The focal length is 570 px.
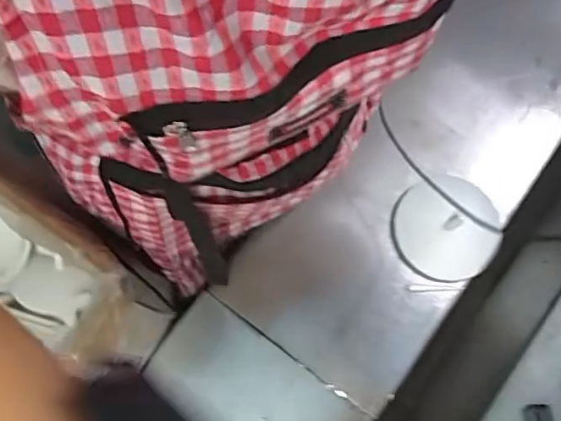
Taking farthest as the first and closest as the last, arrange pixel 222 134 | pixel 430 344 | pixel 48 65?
pixel 430 344
pixel 222 134
pixel 48 65

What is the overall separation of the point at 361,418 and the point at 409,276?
0.559 feet

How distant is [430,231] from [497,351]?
151mm

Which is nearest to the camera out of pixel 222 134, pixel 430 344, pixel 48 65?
pixel 48 65

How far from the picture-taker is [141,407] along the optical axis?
0.228 meters

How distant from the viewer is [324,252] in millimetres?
697

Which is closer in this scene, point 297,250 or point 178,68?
point 178,68

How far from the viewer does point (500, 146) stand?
722 mm

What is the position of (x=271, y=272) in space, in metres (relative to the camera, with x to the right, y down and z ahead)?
(-0.012, 0.074, 0.687)

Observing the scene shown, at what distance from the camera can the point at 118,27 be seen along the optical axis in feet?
0.751

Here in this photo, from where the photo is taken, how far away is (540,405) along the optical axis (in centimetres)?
47.3

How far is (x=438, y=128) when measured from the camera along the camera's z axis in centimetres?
72.9

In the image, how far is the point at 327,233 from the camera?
70.1cm

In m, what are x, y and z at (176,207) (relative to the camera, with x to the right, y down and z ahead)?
(-0.082, -0.002, 0.450)

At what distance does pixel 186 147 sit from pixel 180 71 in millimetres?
56

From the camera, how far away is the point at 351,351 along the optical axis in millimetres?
664

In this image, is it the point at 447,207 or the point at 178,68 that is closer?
the point at 178,68

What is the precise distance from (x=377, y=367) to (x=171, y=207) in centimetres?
33.9

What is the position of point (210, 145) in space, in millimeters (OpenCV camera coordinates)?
(-39, -36, 313)

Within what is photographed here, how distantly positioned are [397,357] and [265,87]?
0.467 m

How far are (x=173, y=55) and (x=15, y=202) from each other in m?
0.329

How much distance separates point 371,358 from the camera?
2.166 ft
